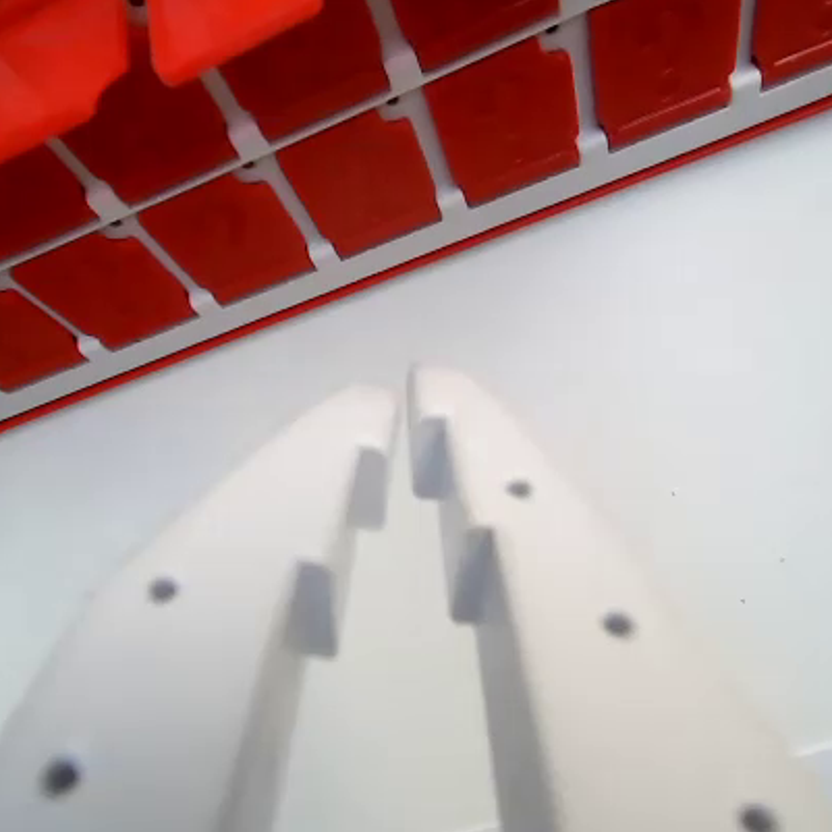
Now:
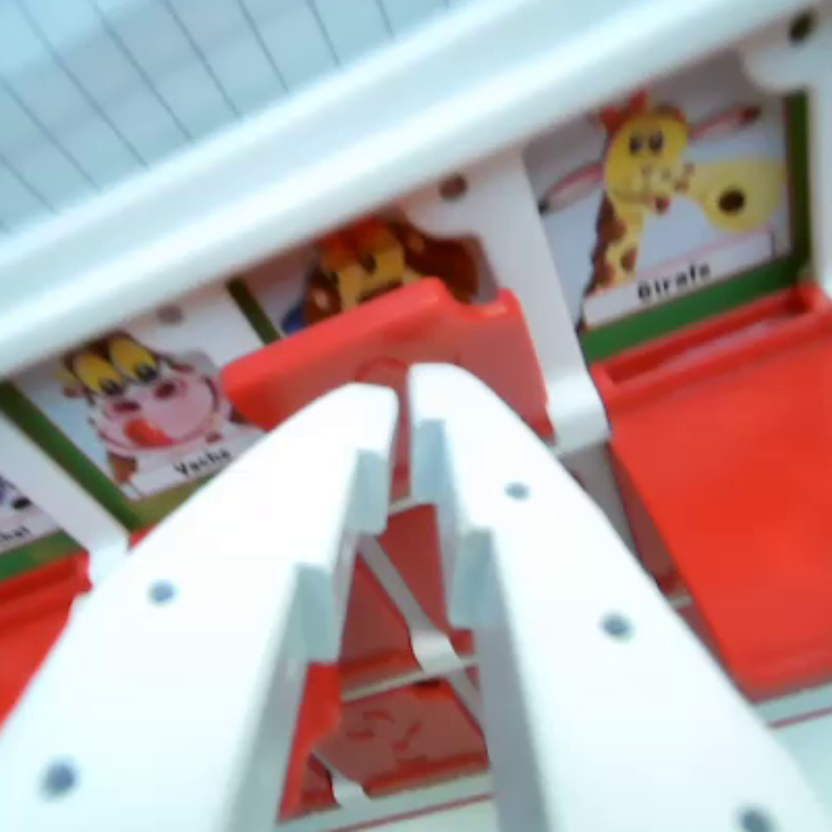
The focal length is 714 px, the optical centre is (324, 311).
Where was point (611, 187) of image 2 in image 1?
out of view
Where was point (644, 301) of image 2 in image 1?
out of view
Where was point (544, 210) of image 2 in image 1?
out of view
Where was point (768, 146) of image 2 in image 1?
out of view
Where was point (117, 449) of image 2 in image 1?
out of view
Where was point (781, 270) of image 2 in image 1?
out of view
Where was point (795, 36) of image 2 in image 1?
out of view
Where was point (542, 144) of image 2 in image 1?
out of view
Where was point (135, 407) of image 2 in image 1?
out of view
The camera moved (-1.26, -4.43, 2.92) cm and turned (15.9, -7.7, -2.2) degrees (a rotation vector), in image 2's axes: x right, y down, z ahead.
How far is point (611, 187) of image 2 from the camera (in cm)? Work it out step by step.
Same point in image 1: out of view, so can't triangulate
Depth ≈ 7.3 cm
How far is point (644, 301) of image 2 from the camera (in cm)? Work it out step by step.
Same point in image 1: out of view, so can't triangulate
Depth ≈ 8.2 cm
